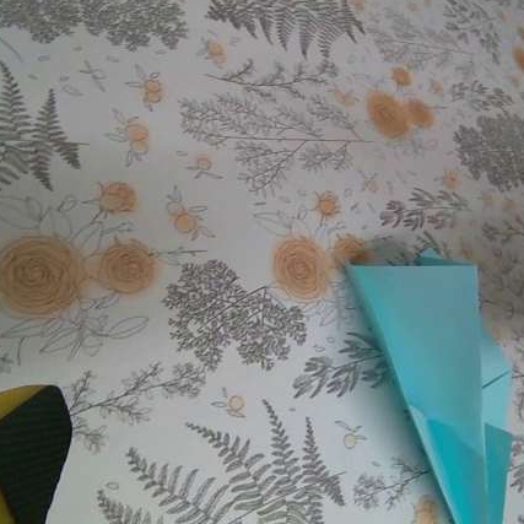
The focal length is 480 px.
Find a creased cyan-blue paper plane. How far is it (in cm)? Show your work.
Position in the image: (450, 367)
Edge pixels: (409, 266), (505, 487)
Size in the image = √((505 − 409)² + (487 − 266)²) = 241 px
True size ≈ 14.3 cm
Depth = focal length × true size / size in the image = 480 × 14.3 / 241 = 28.5 cm
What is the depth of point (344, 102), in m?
0.38
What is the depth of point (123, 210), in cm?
25.8
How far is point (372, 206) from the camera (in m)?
0.35
